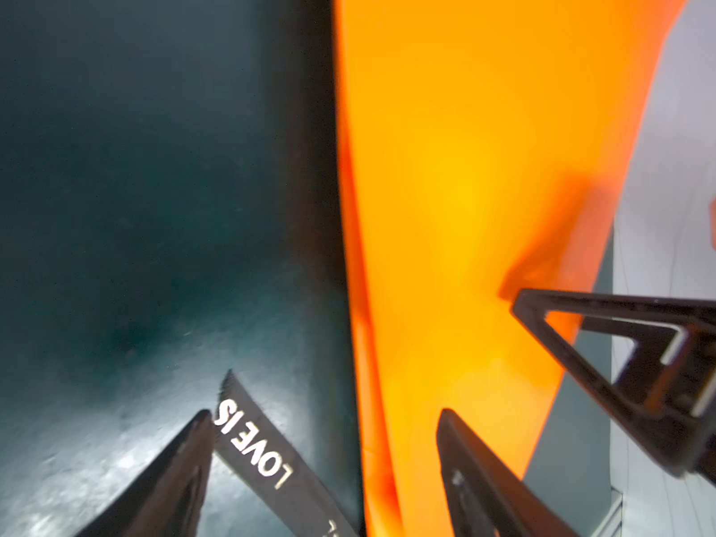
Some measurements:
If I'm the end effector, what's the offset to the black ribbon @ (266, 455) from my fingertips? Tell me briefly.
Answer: Looks like 0.027 m to the left, 0.058 m down and 0.031 m forward.
